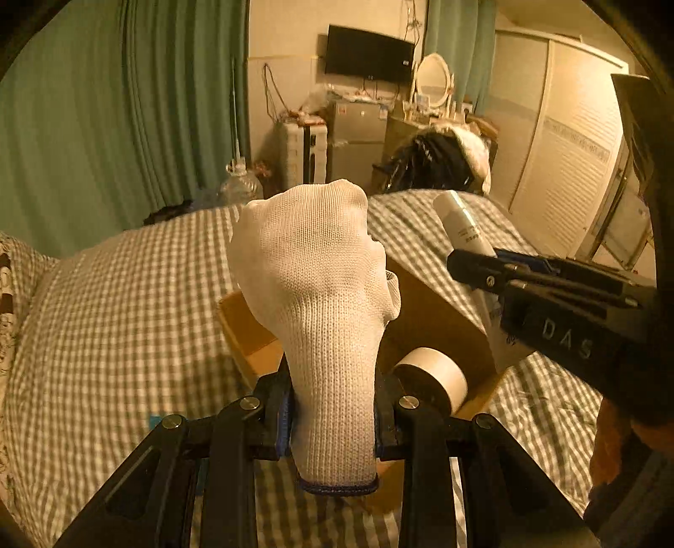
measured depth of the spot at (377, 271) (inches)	4.3
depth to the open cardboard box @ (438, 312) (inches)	9.7
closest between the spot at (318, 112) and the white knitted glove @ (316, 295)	white knitted glove @ (316, 295)
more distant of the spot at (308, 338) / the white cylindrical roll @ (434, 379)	white cylindrical roll @ (434, 379)
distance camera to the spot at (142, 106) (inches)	45.2
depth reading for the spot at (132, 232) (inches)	17.6
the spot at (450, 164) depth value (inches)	39.1
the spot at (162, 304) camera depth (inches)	12.9
